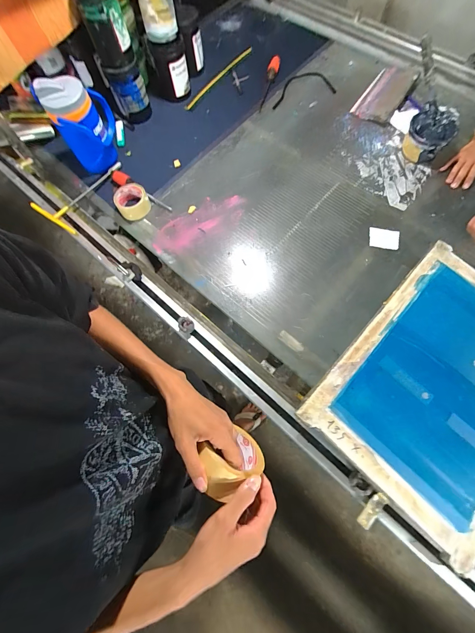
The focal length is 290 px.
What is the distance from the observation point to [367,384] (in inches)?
23.27

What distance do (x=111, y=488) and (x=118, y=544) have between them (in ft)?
0.304

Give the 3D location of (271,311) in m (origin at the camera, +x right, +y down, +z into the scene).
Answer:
(0.088, -0.012, 0.742)

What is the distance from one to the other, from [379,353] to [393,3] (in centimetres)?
243.0

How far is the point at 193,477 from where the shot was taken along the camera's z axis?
0.372m

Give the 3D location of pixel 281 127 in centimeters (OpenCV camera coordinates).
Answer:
(14.3, -61.8, 93.5)

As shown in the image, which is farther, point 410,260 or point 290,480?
point 290,480

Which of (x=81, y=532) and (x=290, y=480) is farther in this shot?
(x=290, y=480)

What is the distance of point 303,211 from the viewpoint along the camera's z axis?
82.9 centimetres

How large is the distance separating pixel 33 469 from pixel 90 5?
1.041 m

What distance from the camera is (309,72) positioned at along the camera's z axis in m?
1.025

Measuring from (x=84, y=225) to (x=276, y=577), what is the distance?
158.9 centimetres

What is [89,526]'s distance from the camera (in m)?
0.288

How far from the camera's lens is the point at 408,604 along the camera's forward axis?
1108mm

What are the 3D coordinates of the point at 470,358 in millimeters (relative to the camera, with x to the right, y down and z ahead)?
(503, 90, 618)

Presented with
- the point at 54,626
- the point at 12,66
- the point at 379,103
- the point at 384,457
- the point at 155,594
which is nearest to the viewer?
the point at 54,626

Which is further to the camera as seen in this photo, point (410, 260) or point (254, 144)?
point (254, 144)

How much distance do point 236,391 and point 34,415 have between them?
1.244 meters

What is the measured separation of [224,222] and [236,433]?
23.56 inches

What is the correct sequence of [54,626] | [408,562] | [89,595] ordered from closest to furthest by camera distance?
[54,626] → [89,595] → [408,562]

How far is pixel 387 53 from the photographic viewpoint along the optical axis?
105.3cm

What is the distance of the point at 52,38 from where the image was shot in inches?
29.59

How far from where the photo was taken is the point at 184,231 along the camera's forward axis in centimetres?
83.4
